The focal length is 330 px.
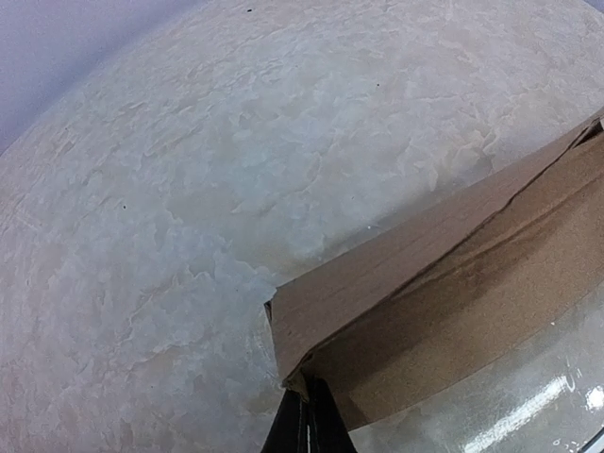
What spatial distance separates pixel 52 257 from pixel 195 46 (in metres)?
0.320

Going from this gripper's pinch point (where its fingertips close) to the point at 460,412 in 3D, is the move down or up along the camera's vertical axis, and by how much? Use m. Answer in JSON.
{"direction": "down", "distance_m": 0.053}

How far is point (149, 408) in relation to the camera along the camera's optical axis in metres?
0.193

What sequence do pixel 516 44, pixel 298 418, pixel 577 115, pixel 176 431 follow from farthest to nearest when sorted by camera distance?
1. pixel 516 44
2. pixel 577 115
3. pixel 176 431
4. pixel 298 418

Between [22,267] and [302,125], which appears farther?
[22,267]

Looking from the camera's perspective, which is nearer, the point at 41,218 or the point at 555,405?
the point at 555,405

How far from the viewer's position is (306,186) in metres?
0.243

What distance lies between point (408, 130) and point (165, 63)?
34.0cm

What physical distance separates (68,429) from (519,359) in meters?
0.340

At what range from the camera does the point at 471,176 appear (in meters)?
0.214

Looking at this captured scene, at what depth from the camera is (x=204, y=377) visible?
196 millimetres

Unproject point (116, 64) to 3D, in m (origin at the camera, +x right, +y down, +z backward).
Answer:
(-0.310, -0.269, -0.449)

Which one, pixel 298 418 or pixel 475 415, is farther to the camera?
pixel 475 415

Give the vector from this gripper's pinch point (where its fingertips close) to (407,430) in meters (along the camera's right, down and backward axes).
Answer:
(0.057, 0.063, -0.061)

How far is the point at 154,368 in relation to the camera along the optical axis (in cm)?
20.6

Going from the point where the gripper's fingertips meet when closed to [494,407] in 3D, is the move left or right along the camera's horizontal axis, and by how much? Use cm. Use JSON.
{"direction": "right", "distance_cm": 10.7}

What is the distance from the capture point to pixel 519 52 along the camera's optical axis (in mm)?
259

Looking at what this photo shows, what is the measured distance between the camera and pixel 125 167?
12.17 inches

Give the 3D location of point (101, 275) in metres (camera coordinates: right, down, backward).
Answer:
(-0.177, 0.042, -0.254)

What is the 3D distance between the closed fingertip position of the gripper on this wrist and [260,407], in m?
0.107

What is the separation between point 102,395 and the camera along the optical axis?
20.4 centimetres

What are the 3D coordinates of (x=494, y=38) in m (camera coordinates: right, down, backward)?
(0.203, -0.201, -0.275)

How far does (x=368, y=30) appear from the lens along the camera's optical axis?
1.040ft

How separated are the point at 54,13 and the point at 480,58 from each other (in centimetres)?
63.2

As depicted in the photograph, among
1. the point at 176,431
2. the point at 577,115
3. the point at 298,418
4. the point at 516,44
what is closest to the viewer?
the point at 298,418

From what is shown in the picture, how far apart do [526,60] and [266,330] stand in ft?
1.118

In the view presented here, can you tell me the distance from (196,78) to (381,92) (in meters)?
0.215
